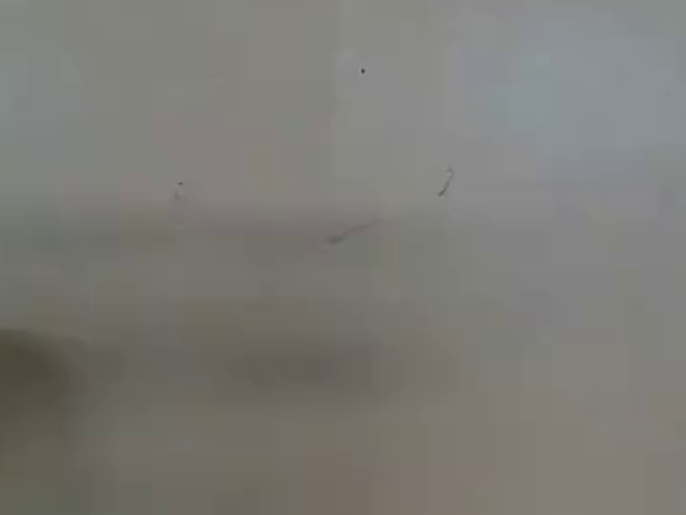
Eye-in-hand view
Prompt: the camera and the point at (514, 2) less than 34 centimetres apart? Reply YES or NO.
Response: NO

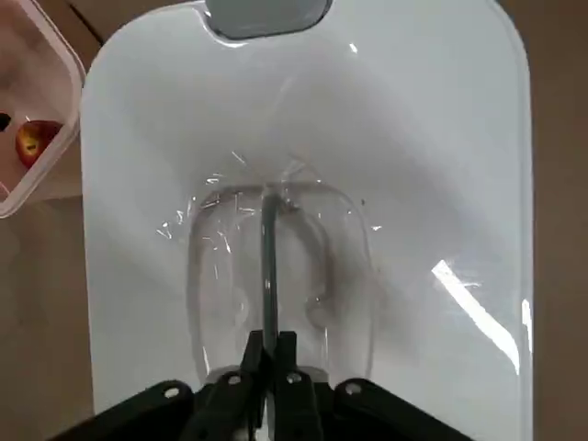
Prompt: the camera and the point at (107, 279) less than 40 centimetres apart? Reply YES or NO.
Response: YES

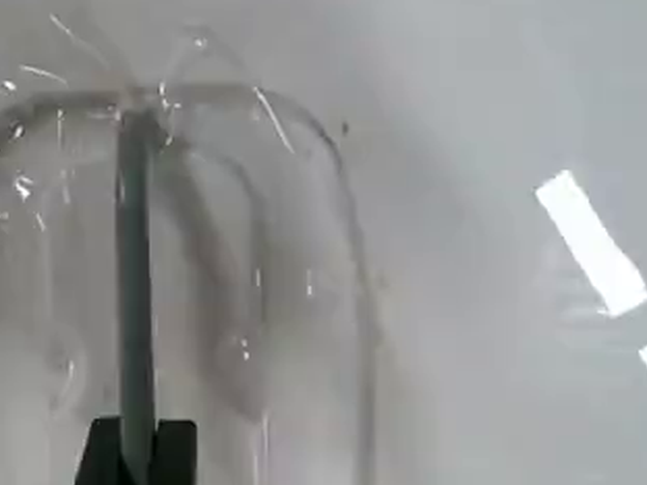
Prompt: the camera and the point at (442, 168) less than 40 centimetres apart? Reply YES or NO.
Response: YES

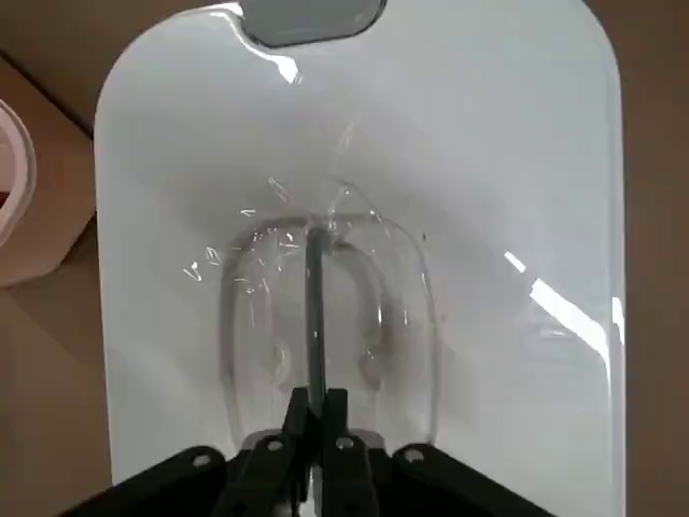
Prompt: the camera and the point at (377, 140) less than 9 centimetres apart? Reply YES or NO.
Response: NO

